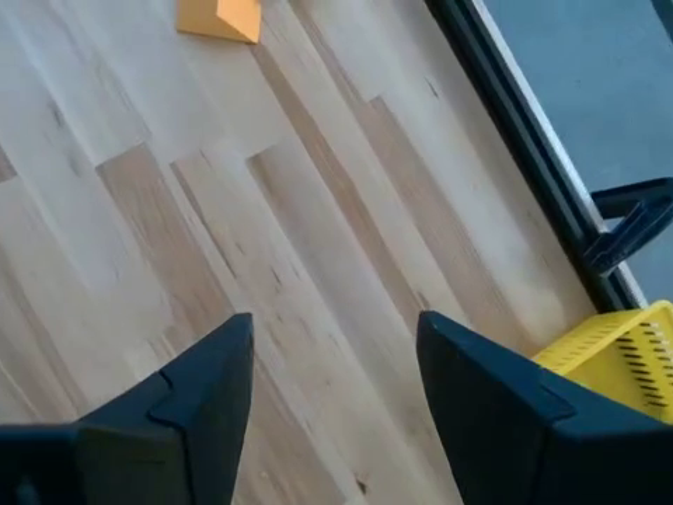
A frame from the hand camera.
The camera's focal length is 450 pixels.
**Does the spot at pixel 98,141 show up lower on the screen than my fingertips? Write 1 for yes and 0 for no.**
0

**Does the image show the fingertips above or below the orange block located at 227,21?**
below

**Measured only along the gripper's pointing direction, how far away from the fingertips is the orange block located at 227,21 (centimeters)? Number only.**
23.9

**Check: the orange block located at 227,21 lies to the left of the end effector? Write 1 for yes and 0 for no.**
1

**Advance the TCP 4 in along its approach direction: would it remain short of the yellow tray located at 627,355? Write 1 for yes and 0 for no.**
1

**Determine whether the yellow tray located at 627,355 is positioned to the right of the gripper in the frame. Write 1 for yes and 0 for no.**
1

